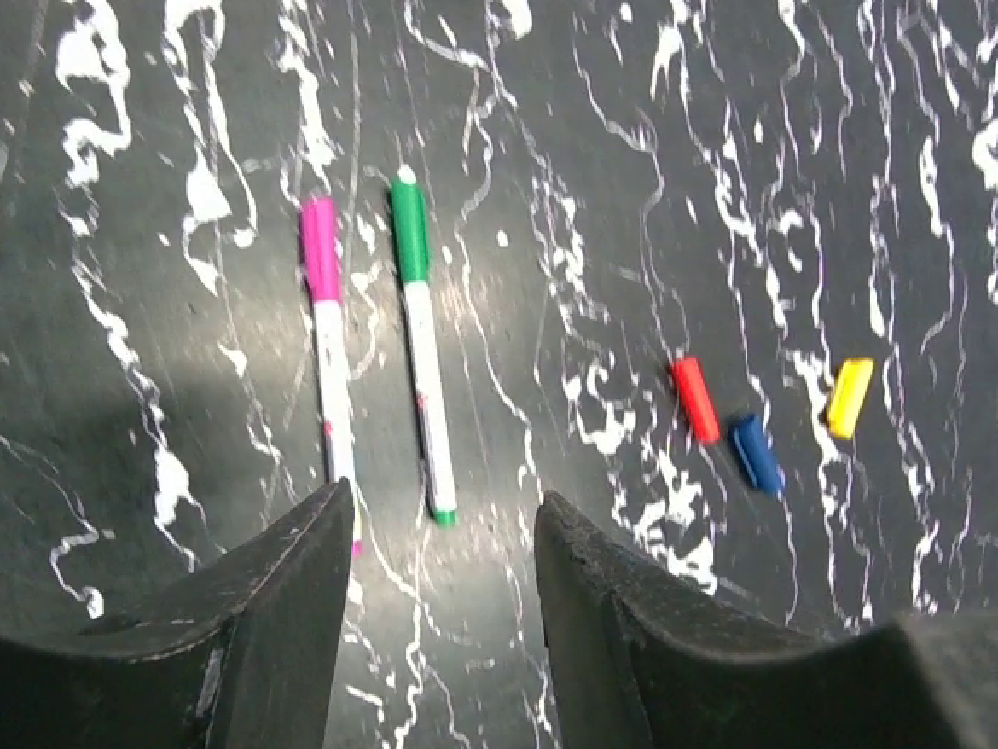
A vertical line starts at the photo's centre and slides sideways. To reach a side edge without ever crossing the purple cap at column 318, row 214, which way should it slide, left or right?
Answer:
Right
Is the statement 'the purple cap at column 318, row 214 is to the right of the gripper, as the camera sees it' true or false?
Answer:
False
